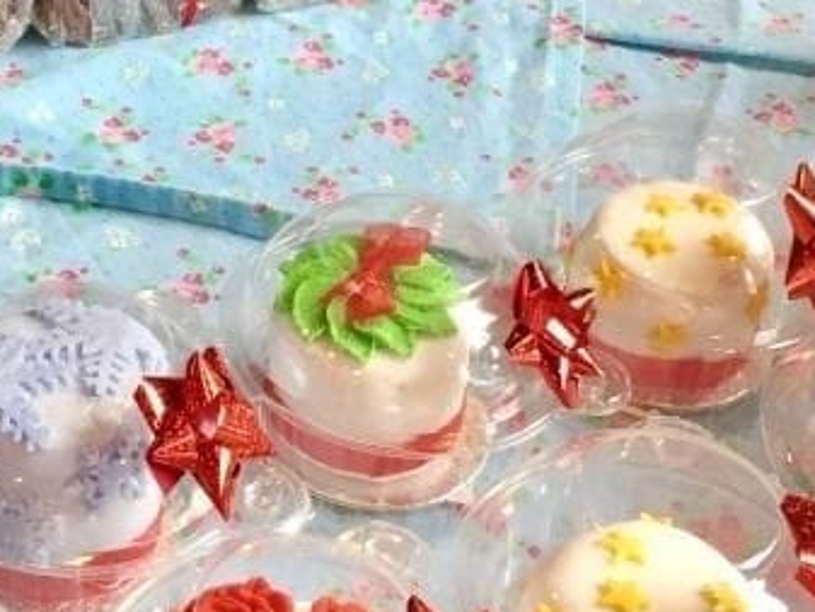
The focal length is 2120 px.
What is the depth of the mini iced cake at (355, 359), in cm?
95.5
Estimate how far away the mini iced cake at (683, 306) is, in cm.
101.2
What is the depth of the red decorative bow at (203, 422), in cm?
88.0
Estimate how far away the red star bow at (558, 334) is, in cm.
97.6
